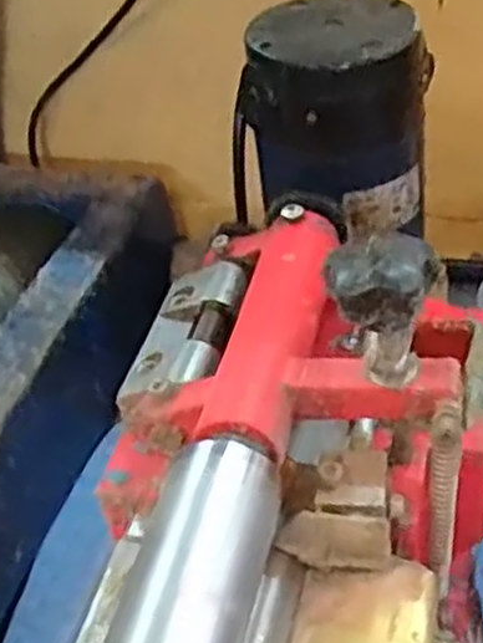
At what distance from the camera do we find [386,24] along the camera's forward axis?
0.442 meters

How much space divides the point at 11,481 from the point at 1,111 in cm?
32.6

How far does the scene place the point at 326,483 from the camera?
0.317m

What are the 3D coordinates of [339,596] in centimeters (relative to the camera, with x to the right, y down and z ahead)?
(3.5, 9.8, 31.3)

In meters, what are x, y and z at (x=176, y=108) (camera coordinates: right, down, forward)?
(-0.049, -0.163, 0.701)

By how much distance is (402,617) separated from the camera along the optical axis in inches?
11.91

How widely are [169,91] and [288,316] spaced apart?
38.9 centimetres

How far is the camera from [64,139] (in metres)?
0.745

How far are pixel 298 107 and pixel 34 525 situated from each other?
30.5 cm

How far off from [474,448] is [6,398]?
303 millimetres

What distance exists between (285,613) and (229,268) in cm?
16.2

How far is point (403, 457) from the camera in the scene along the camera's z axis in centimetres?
33.9

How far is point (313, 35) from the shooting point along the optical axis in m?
0.442

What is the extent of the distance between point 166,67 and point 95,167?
11.6cm

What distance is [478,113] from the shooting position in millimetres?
609

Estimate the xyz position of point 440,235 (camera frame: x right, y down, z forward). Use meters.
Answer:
(0.153, -0.066, 0.678)

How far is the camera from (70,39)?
68.2 centimetres

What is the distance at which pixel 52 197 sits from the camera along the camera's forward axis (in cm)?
71.3
